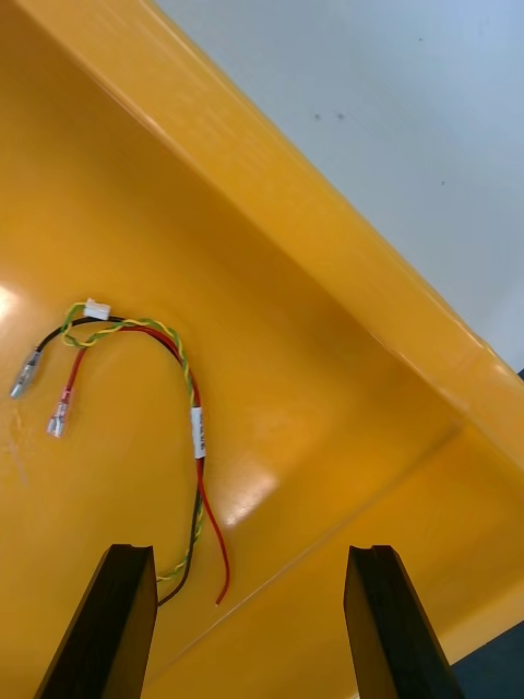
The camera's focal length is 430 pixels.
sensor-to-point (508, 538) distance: 5.9 inches
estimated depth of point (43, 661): 9.2 inches
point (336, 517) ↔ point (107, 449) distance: 4.4 inches
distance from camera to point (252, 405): 7.1 inches
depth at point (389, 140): 5.7 inches
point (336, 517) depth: 8.1 inches
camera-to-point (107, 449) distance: 7.2 inches
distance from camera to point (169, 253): 6.1 inches
